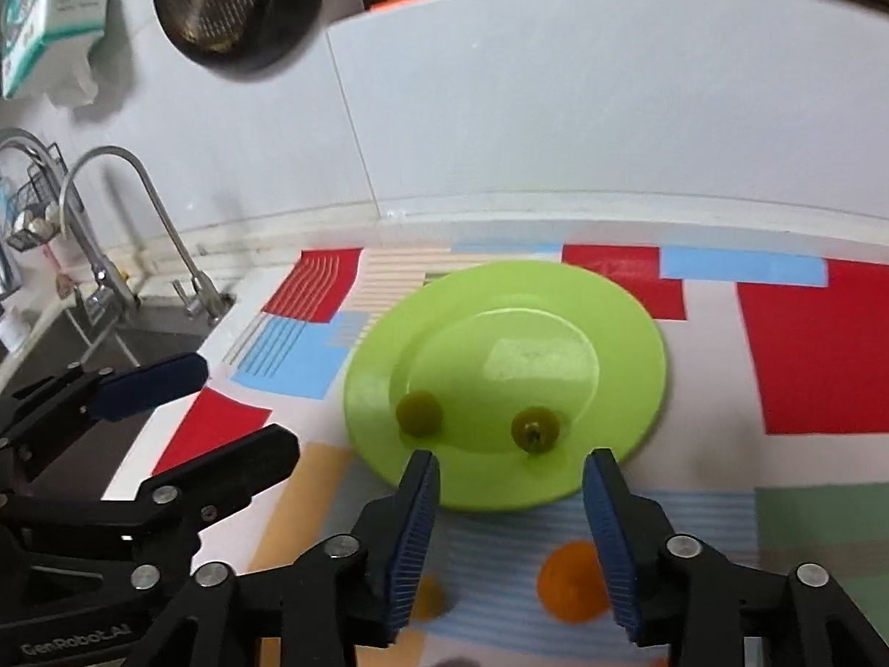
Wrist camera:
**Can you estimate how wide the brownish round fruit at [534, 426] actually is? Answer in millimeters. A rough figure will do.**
28 mm

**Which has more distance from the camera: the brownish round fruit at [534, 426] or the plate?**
the plate

